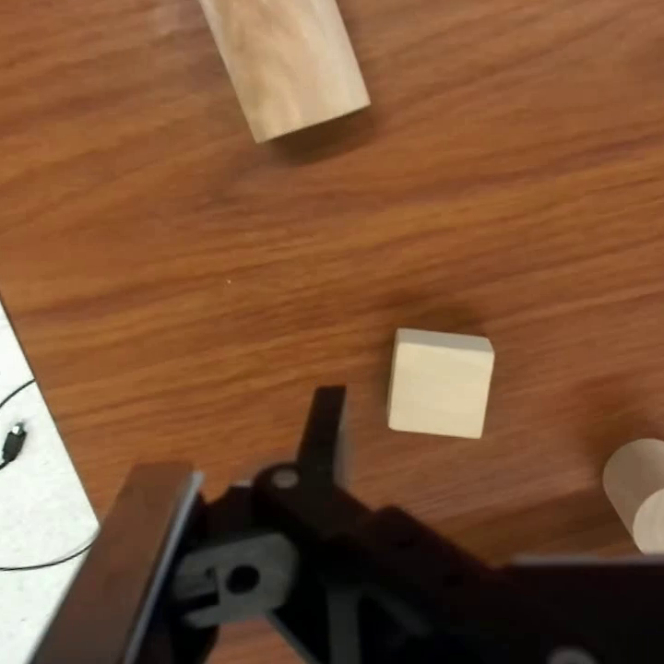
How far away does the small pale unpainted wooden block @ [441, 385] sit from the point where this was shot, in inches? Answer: 8.1 in
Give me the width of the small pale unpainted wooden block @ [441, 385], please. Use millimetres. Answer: 30 mm
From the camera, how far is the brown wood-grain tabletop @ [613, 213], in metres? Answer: 0.209 m
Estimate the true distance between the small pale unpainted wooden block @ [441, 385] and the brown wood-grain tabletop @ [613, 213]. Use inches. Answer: 3.0 in
